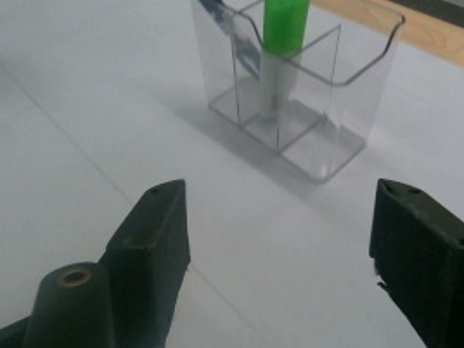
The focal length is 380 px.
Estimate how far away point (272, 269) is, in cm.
22.9
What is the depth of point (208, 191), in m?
0.268
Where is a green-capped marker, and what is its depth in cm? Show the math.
Position in the image: (286, 0)
Opposite edges: (264, 19), (305, 19)
Span in the image = 305 − 264 = 41 px
Physical span ≈ 2.3 cm
Depth = focal length × physical span ÷ span in the image = 380 × 2.3 ÷ 41 = 21.3 cm
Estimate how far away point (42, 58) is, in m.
0.381
